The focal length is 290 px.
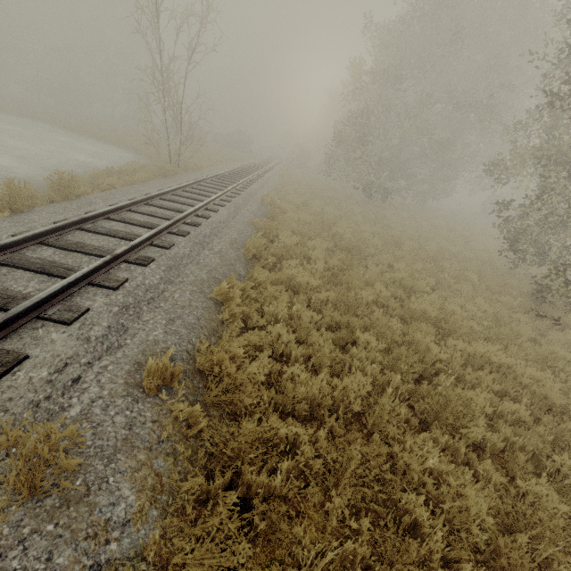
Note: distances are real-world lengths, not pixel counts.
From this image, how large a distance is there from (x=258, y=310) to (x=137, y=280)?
220 cm

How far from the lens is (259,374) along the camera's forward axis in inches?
161

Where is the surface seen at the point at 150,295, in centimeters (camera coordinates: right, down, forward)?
(-228, 17, 481)

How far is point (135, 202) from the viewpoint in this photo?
27.1 feet

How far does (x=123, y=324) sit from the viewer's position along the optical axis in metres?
4.06

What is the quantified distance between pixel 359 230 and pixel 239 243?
23.5 ft

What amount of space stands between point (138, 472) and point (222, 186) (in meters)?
13.6

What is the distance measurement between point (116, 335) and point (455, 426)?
17.2ft

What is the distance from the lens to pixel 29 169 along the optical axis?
1234 cm

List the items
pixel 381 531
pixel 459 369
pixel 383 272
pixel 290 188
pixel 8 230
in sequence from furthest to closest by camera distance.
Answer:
pixel 290 188
pixel 383 272
pixel 8 230
pixel 459 369
pixel 381 531

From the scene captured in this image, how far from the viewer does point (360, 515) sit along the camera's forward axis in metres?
3.00

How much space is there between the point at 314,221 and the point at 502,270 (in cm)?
836

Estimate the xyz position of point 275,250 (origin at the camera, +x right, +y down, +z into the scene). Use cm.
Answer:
(-29, -101, 818)

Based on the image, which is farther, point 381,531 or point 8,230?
point 8,230

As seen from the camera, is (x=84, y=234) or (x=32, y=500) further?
(x=84, y=234)

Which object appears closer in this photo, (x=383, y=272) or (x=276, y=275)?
(x=276, y=275)

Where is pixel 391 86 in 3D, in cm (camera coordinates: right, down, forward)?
(671, -1260, 1812)

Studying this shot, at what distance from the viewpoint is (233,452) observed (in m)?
3.22

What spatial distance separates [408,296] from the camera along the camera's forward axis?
831 cm

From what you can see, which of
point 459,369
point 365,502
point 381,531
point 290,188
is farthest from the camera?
point 290,188

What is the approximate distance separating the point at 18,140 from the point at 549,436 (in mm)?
26841

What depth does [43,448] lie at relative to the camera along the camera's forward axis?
2.12 m

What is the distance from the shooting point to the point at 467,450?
13.0 ft
